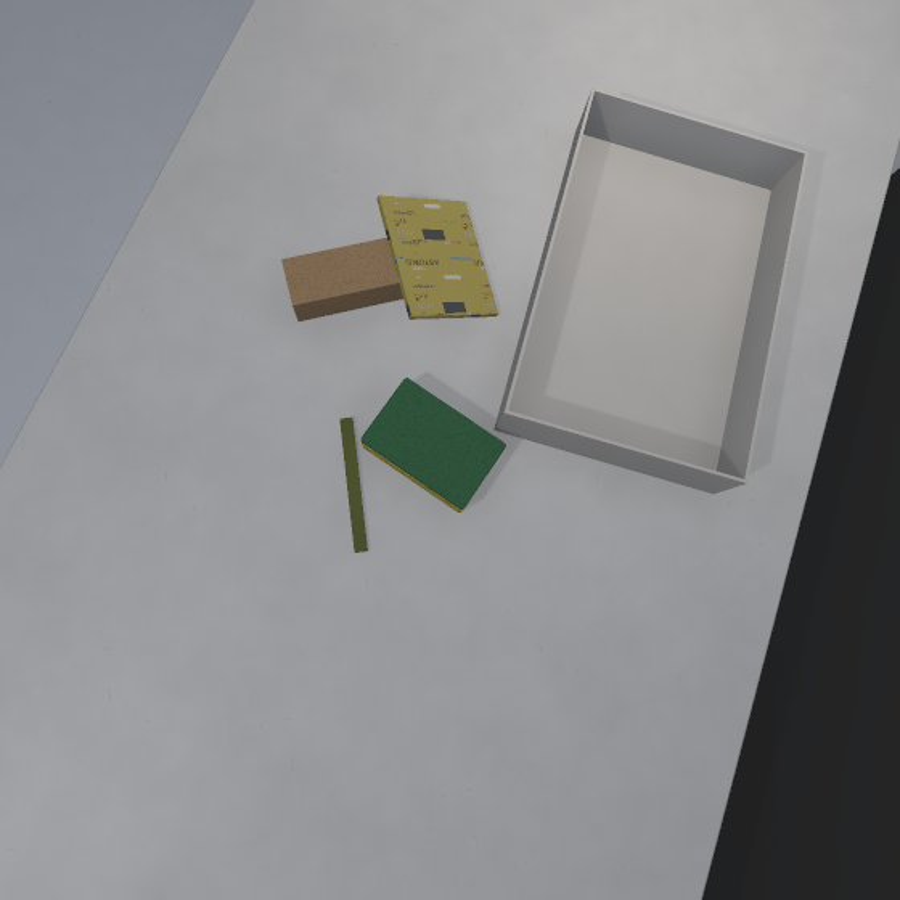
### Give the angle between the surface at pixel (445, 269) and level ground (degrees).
25

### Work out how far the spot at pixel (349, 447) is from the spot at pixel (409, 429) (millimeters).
62

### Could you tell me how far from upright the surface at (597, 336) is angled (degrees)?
90

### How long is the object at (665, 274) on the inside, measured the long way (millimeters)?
333

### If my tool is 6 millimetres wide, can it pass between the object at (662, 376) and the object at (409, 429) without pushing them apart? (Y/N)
Y

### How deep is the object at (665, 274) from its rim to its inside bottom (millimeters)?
62

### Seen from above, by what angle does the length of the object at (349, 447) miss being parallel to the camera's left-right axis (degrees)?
82

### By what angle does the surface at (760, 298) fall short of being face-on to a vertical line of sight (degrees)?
90

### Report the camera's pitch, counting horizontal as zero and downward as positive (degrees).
77

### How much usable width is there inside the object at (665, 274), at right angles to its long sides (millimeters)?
213

